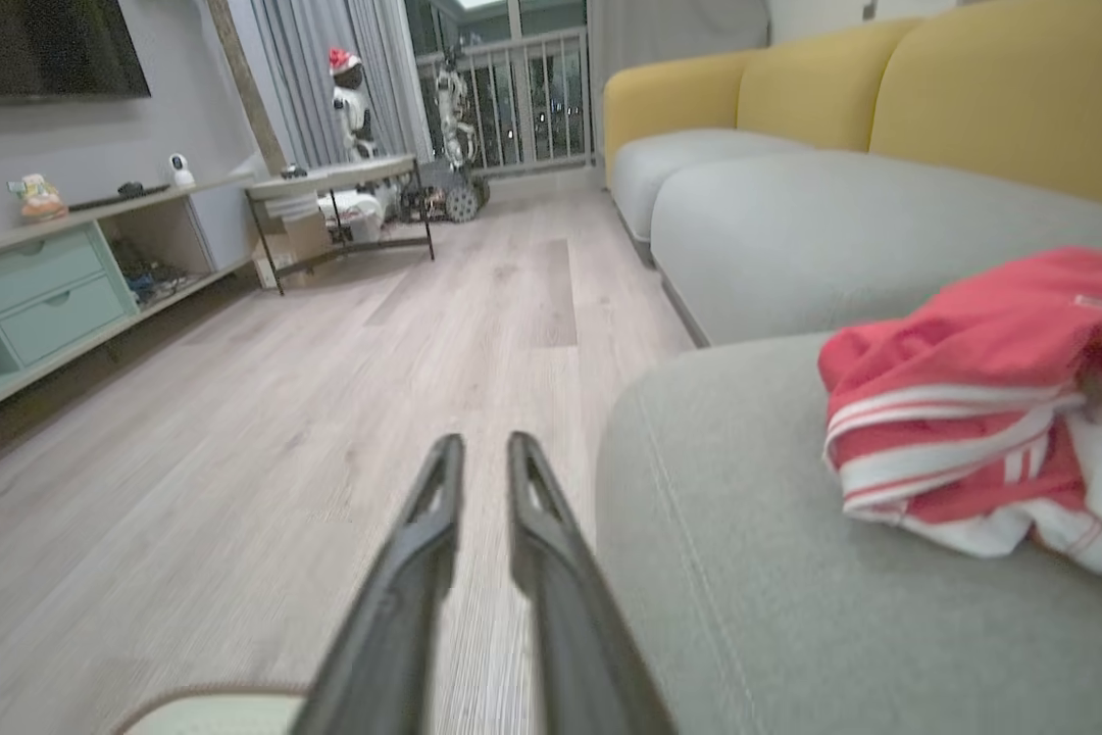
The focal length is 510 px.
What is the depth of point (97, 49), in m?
1.90
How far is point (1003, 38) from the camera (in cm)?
95.4
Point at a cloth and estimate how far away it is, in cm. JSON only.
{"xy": [979, 450], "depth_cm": 22.6}
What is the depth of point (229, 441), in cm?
119.7
